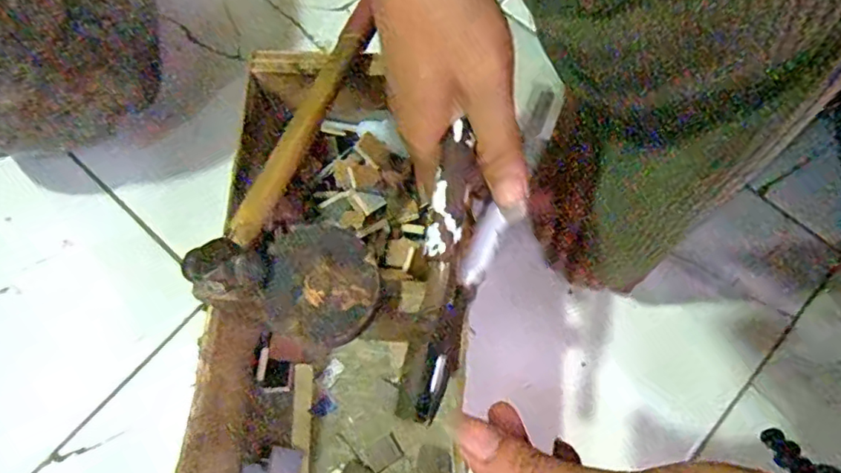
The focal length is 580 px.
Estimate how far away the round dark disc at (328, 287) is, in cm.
30.0
